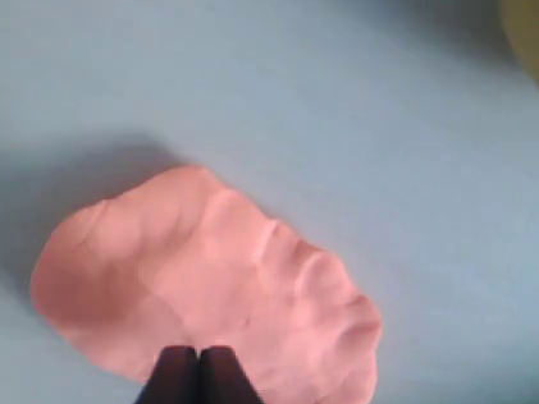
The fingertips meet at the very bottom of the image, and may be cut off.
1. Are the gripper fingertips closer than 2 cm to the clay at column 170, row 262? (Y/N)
N.
